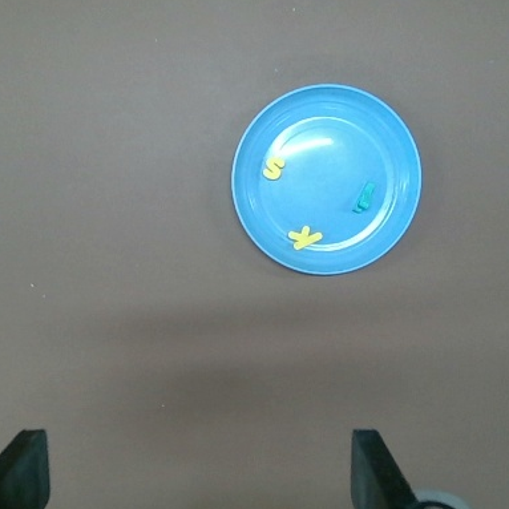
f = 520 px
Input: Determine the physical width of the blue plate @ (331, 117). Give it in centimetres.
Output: 19.9 cm
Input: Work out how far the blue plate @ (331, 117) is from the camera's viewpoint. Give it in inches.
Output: 21.4 in
